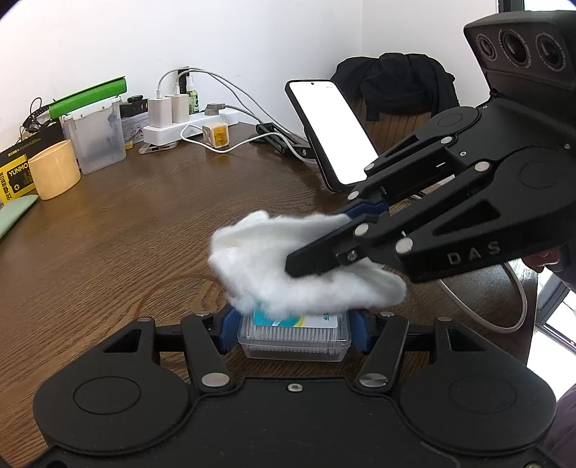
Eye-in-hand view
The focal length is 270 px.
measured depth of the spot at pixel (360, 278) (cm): 12
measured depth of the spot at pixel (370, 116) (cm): 84
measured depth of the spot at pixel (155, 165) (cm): 37
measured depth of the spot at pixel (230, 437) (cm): 4
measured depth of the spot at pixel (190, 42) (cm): 52
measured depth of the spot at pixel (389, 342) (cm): 8
